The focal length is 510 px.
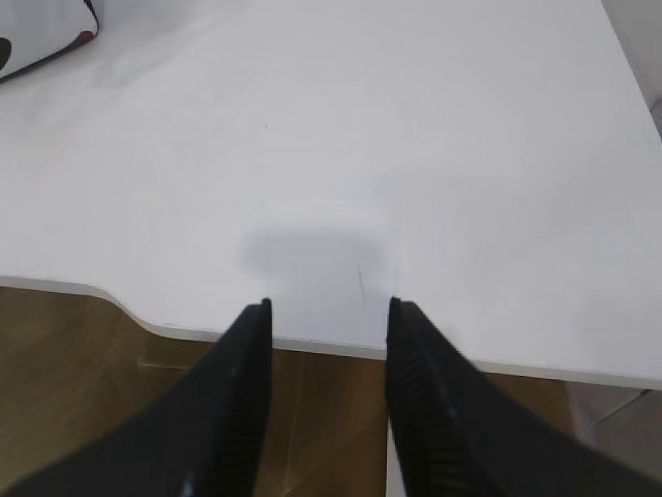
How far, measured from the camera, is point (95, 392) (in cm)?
113.2

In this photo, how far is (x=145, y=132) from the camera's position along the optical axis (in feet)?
1.417

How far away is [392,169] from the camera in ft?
1.389

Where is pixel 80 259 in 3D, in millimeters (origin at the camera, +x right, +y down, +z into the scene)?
(-177, 21, 357)

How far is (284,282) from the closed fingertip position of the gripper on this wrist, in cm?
23.7

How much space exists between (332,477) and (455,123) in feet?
2.874

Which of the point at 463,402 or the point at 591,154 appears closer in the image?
the point at 463,402

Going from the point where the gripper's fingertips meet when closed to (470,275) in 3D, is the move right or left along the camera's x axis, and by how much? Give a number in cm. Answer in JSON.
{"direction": "right", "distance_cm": 10.0}

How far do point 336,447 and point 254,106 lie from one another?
870 mm

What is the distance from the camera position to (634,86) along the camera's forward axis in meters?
0.505

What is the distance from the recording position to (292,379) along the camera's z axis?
3.856 feet

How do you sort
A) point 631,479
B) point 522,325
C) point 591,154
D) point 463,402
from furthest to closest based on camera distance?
point 591,154 → point 522,325 → point 463,402 → point 631,479

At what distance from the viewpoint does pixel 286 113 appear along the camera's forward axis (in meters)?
0.455

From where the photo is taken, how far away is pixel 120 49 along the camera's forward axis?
1.622ft

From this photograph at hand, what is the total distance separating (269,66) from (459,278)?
276 mm

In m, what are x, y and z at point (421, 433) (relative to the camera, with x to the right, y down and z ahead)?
(0.015, 0.036, 0.089)

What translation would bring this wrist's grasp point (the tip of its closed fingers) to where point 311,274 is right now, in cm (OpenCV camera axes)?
(-1.4, 0.7, 23.9)

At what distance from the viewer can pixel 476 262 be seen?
1.228 ft

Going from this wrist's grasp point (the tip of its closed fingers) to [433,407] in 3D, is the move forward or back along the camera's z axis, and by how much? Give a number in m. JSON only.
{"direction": "back", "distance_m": 0.041}

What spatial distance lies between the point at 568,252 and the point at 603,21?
33.7 cm

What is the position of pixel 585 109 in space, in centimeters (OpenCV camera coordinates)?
(23.7, -11.3, 48.1)

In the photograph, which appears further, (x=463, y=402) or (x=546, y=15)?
(x=546, y=15)

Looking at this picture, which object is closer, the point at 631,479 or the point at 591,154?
the point at 631,479

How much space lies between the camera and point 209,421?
0.072 m

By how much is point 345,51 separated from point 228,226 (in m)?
0.240

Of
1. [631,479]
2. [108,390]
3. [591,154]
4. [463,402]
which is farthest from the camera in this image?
[108,390]

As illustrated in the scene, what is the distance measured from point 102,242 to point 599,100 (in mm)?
456
